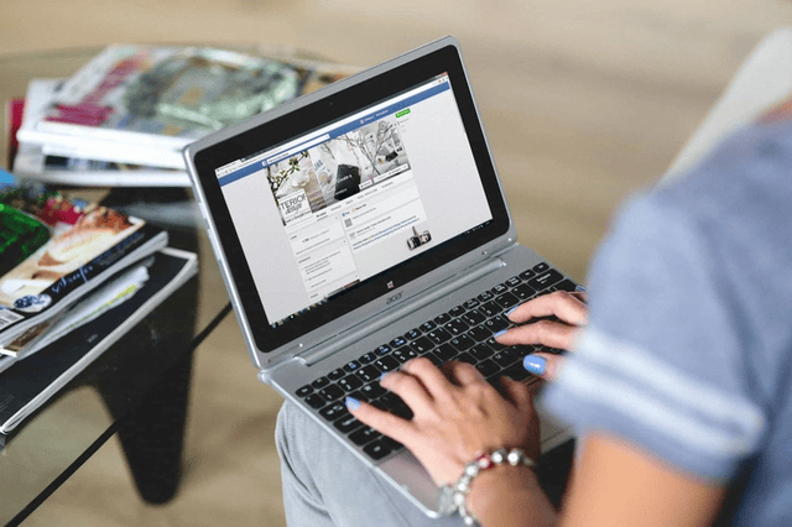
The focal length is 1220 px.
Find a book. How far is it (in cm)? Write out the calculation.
Position in the image: (155, 102)
Edges: (19, 131), (296, 74)
Size in the image = sqrt((296 - 19)^2 + (131 - 74)^2) = 283 px
Physical size ≈ 25.7 cm
Distance = focal length * physical size / size in the image = 1220 * 25.7 / 283 = 110.8 cm
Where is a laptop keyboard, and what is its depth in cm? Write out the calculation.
Position in the image: (439, 349)
Edges: (323, 418), (568, 280)
Size in the image = sqrt((568 - 323)^2 + (418 - 280)^2) = 281 px
Physical size ≈ 20.5 cm
Distance = focal length * physical size / size in the image = 1220 * 20.5 / 281 = 89.0 cm
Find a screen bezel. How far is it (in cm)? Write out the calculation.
Position in the image: (318, 119)
Edges: (229, 277), (472, 94)
Size in the image = sqrt((472 - 229)^2 + (277 - 94)^2) = 304 px
Physical size ≈ 22.2 cm
Distance = focal length * physical size / size in the image = 1220 * 22.2 / 304 = 89.1 cm
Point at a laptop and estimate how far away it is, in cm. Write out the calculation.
Position in the image: (370, 245)
Edges: (337, 82), (426, 512)
Size in the image = sqrt((426 - 337)^2 + (512 - 82)^2) = 439 px
Physical size ≈ 32.3 cm
Distance = focal length * physical size / size in the image = 1220 * 32.3 / 439 = 89.8 cm
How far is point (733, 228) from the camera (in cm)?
55.8
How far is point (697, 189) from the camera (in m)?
0.56
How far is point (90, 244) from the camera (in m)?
0.95
